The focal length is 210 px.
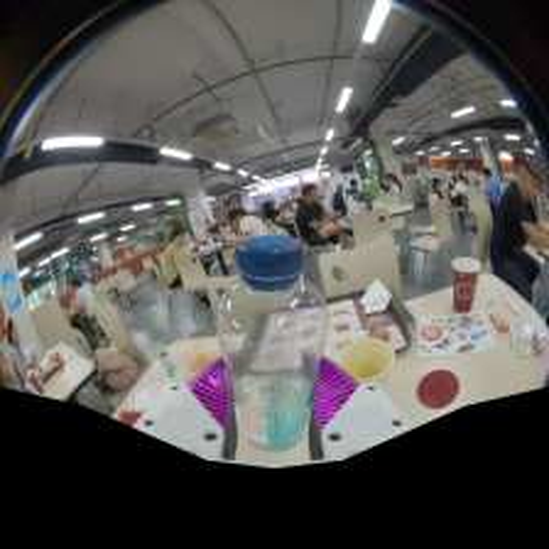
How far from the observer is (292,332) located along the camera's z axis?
8.1cm

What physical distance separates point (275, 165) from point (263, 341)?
25.139 feet

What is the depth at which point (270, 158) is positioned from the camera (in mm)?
6532

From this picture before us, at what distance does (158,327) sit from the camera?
2920mm

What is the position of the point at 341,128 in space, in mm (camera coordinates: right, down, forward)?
(2152, -4714, 5548)

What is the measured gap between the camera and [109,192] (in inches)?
176.45

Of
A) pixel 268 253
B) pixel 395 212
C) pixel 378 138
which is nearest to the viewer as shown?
pixel 268 253

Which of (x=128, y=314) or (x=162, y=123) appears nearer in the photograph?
(x=162, y=123)

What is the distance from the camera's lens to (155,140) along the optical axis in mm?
3609

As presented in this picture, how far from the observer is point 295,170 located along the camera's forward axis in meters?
6.781

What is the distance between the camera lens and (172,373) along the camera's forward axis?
48.4 centimetres

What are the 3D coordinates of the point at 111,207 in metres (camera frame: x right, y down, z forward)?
(-5.015, -2.020, 4.818)

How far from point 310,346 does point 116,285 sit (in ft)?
19.331

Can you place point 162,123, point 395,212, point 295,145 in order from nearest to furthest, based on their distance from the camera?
point 395,212 < point 162,123 < point 295,145

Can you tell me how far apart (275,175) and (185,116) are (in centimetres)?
412.5

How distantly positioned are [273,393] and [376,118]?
21.172ft

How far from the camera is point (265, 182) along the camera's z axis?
6.861 metres

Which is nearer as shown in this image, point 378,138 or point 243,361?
point 243,361

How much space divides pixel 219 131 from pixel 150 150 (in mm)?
1374

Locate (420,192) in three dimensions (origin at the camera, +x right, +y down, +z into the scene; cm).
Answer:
(456.7, -255.8, 524.5)

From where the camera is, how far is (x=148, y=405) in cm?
37.8

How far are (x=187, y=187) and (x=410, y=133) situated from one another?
24.815ft

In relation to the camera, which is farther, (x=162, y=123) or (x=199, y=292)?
(x=162, y=123)
